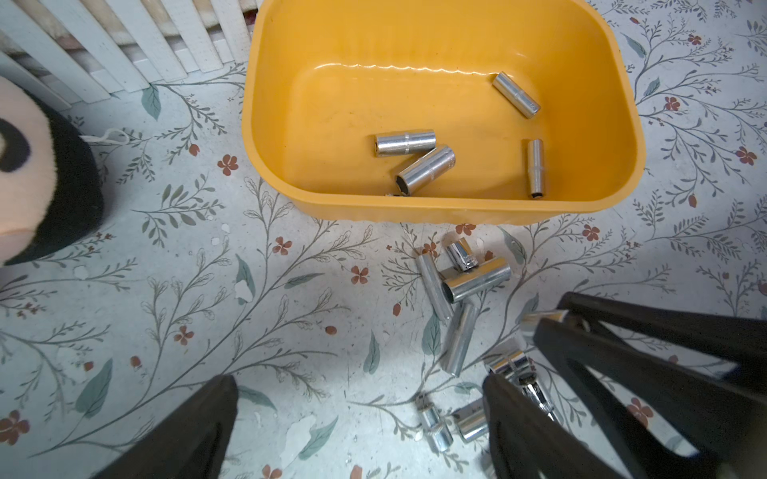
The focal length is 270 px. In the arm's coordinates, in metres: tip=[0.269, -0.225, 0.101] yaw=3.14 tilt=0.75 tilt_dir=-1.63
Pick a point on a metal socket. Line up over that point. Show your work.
Metal socket: pixel (438, 160)
Spot straight below the gripper: (359, 354)
Error right in the picture ≈ 0.061 m
Error up in the picture ≈ 0.134 m
Picture right, in the arm's axes = (cos(yaw), sin(yaw)) = (cos(3.14), sin(3.14)) = (-1.000, 0.002)
Picture up, in the arm's axes = (-sin(yaw), cos(yaw)) = (-0.002, -1.000)
Move = error right × picture right + error up × picture up = 0.061 × (-1.000, 0.002) + 0.134 × (-0.002, -1.000) = (-0.061, -0.134) m
Goal = tip + move = (0.269, -0.225) + (-0.061, -0.134) = (0.208, -0.359) m
Length of the move = √((-0.061)² + (-0.134)²) = 0.147 m
Lined up before moving (within 0.02 m)? 0.147 ≥ 0.02, so no
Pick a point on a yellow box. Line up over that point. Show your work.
Yellow box: pixel (358, 68)
Spot straight below the gripper: (359, 354)
Error right in the picture ≈ -0.002 m
Error up in the picture ≈ 0.223 m
Picture right, in the arm's axes = (cos(yaw), sin(yaw)) = (cos(3.14), sin(3.14)) = (-1.000, 0.002)
Picture up, in the arm's axes = (-sin(yaw), cos(yaw)) = (-0.002, -1.000)
Move = error right × picture right + error up × picture up = -0.002 × (-1.000, 0.002) + 0.223 × (-0.002, -1.000) = (0.002, -0.223) m
Goal = tip + move = (0.269, -0.225) + (0.002, -0.223) = (0.271, -0.448) m
Length of the move = √(0.002² + (-0.223)²) = 0.223 m
Lined up before moving (within 0.02 m)? 0.223 ≥ 0.02, so no
